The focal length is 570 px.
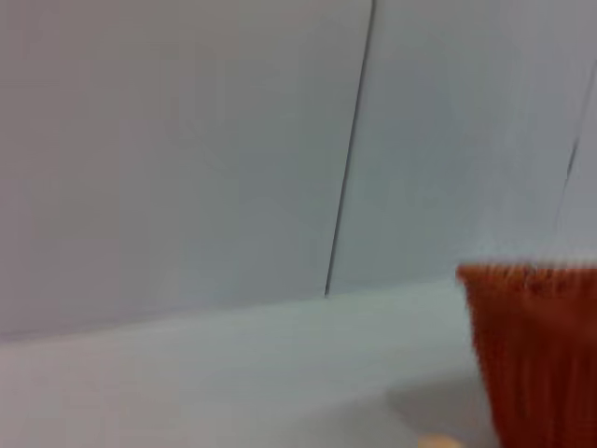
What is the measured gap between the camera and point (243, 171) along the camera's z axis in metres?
0.453

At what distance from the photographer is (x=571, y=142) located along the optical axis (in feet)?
2.094

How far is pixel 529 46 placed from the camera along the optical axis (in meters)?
0.554

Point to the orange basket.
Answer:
[536,356]

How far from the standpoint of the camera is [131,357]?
41.1 cm

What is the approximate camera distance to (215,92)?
421mm

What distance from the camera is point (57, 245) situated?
401 millimetres

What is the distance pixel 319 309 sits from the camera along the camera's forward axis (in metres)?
0.523

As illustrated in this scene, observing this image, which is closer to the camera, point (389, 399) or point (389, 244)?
point (389, 399)

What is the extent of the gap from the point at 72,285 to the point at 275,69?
22.1cm

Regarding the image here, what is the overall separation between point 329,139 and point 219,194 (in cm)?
10.7

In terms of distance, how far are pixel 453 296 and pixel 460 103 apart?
0.197 metres

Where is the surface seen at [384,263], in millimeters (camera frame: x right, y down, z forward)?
(92, 37, 565)

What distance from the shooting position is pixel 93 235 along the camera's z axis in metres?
0.412

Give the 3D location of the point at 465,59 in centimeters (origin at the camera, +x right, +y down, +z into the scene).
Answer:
(15.8, -15.3, 52.3)

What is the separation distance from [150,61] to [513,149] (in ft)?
1.280
